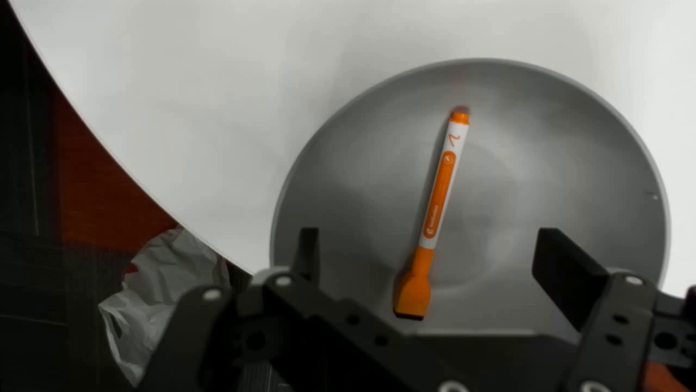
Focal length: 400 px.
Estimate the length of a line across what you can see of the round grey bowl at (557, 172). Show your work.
Real size: about 16.7 cm
Edge pixels: (285, 188), (665, 205)
Size in the image = sqrt((665 - 285)^2 + (205 - 188)^2) = 380 px
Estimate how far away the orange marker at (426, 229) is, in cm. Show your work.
Real size: about 11.6 cm
Edge pixels: (407, 317), (454, 110)
Size in the image = sqrt((454 - 407)^2 + (317 - 110)^2) = 212 px
Distance from the camera = focal length * real size / size in the image = 400 * 11.6 / 212 = 21.9 cm
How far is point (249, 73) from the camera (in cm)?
21.4
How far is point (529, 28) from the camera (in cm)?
20.7
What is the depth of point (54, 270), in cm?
108.3
